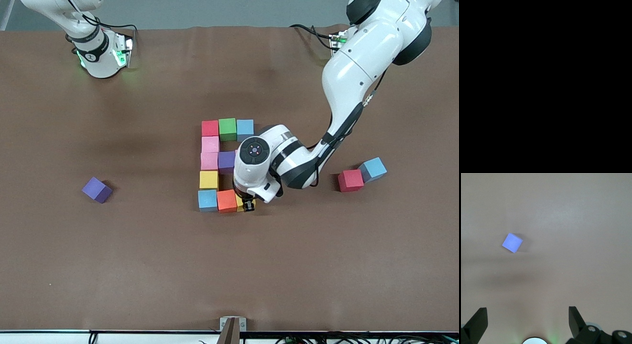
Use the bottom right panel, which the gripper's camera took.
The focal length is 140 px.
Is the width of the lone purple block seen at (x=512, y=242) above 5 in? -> No
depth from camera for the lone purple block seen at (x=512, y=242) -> 21.9 in
